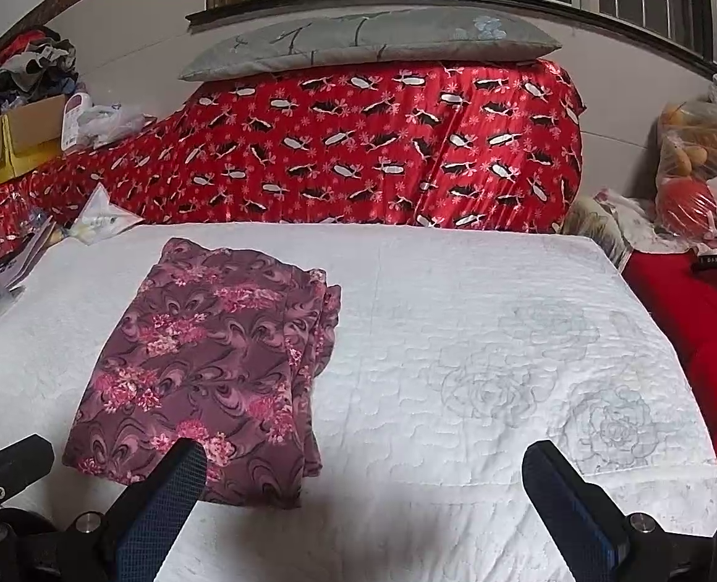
Question: the grey pillow @ x=367, y=41 or the red patterned quilt @ x=355, y=143 nearer to camera
Answer: grey pillow

Question: The white mattress @ x=478, y=341: how much farther than pixel x=530, y=550? (Unit: millimeters) Number only.
Answer: 168

Question: How much is the distance from the white mattress @ x=478, y=341 to the grey pillow @ x=367, y=41? (Unit: millimeters) Number only.
Answer: 511

Question: Tell me the distance between the camera and pixel x=180, y=501. (Unit: millimeters) Number only.
Answer: 84

